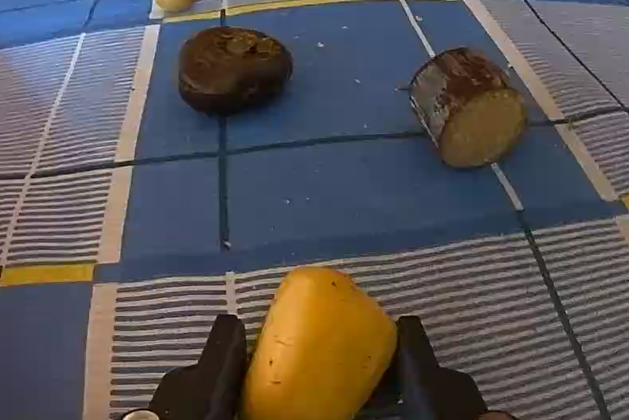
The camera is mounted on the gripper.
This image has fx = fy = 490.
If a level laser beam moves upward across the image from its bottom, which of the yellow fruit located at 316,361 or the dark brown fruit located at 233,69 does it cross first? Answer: The yellow fruit
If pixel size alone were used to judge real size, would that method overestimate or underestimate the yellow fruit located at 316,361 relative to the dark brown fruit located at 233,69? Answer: Overestimate
